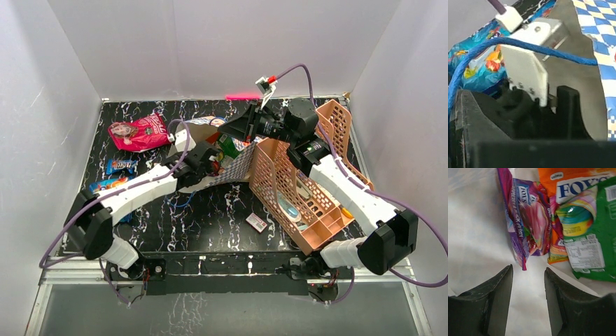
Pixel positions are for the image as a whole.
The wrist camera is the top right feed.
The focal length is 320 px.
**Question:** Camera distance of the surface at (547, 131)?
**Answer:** 26.8 cm.

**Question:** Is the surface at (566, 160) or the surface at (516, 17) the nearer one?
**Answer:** The surface at (566, 160).

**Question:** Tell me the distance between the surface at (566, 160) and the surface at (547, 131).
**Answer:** 23.5 cm.

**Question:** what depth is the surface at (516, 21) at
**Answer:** 29.7 cm.

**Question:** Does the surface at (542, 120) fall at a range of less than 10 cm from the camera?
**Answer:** No.

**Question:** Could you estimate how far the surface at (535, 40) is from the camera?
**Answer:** 28.0 cm.

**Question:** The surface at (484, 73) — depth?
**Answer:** 60.3 cm.

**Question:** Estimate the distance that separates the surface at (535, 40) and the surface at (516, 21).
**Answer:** 3.2 cm.

